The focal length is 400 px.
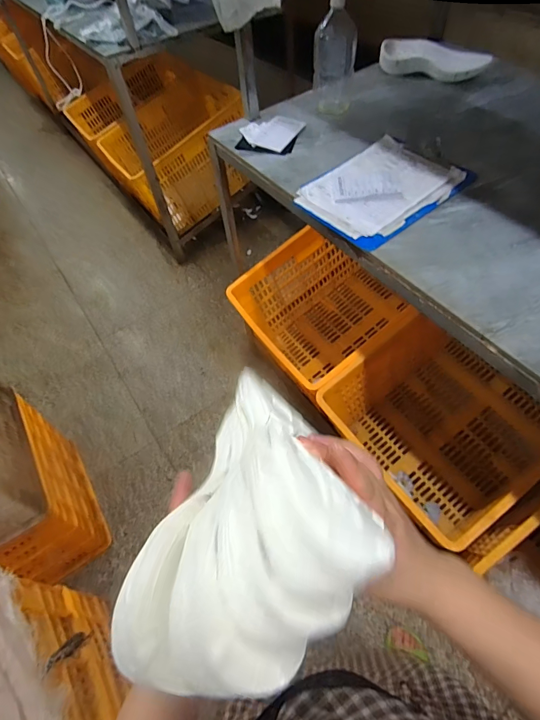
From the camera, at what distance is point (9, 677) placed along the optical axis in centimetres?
56.1

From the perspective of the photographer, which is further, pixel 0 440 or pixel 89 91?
pixel 89 91

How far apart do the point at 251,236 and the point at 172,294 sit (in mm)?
582

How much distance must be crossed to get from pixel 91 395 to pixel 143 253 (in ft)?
3.053

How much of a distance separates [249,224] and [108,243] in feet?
2.716

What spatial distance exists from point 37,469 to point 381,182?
1.116 meters

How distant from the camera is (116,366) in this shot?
176.2 cm

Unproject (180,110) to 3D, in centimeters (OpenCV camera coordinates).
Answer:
(-49.3, -137.0, 212.8)

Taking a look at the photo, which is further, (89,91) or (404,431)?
(89,91)

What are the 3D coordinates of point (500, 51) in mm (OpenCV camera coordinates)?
(955, -1282, 1613)

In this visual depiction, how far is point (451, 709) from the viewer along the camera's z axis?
0.458 m

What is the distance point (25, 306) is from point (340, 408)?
1763 millimetres

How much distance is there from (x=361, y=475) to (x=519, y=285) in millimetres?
524

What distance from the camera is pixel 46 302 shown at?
2059 millimetres

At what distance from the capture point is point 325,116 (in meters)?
0.987

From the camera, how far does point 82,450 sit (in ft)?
5.071

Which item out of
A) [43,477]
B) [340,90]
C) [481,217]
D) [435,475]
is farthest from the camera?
[435,475]

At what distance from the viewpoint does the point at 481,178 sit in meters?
0.773

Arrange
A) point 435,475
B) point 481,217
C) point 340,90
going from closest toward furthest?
1. point 481,217
2. point 340,90
3. point 435,475

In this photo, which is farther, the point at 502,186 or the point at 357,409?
the point at 357,409

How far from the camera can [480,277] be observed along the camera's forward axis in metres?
0.627

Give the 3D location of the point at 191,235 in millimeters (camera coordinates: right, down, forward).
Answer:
(-427, -678, 2128)

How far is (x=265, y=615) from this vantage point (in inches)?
7.01
